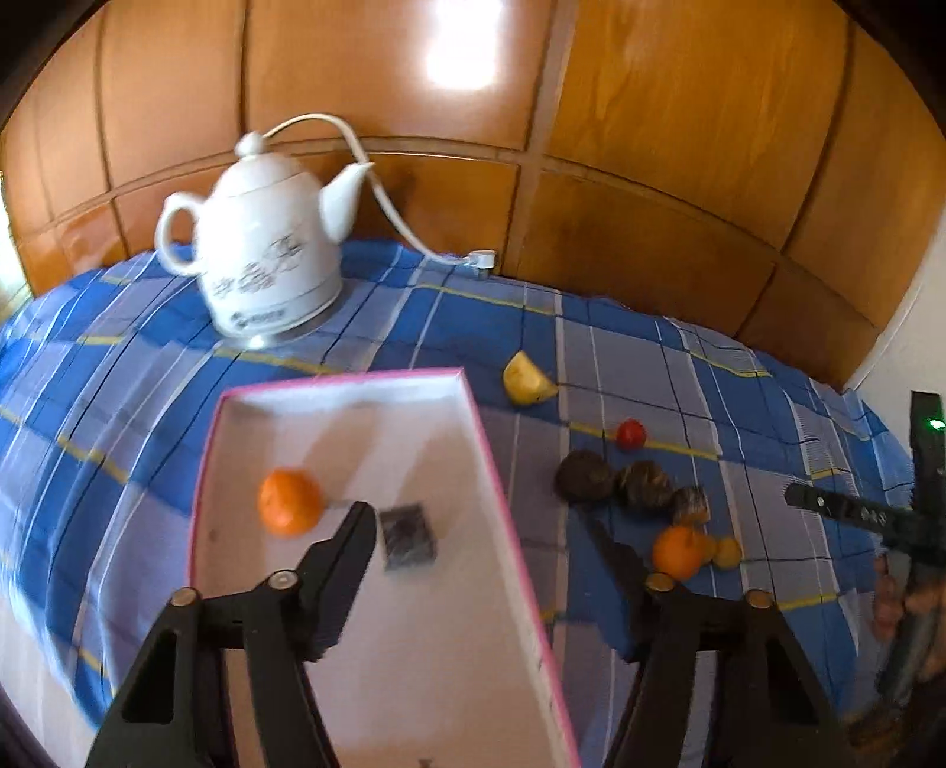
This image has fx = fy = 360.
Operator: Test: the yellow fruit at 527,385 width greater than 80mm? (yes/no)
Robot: no
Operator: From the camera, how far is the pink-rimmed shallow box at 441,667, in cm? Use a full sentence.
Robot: From the lens, the pink-rimmed shallow box at 441,667 is about 16.3cm away.
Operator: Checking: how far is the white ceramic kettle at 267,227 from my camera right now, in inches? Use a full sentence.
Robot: Relative to the camera, the white ceramic kettle at 267,227 sits at a depth of 9.4in.
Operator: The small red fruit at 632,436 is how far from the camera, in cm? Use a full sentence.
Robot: Relative to the camera, the small red fruit at 632,436 sits at a depth of 27.7cm.
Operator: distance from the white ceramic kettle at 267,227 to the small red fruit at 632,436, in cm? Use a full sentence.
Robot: The straight-line distance between the white ceramic kettle at 267,227 and the small red fruit at 632,436 is 34.8cm.
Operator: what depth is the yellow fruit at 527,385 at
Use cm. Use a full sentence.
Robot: In camera coordinates, the yellow fruit at 527,385 has a depth of 28.2cm.
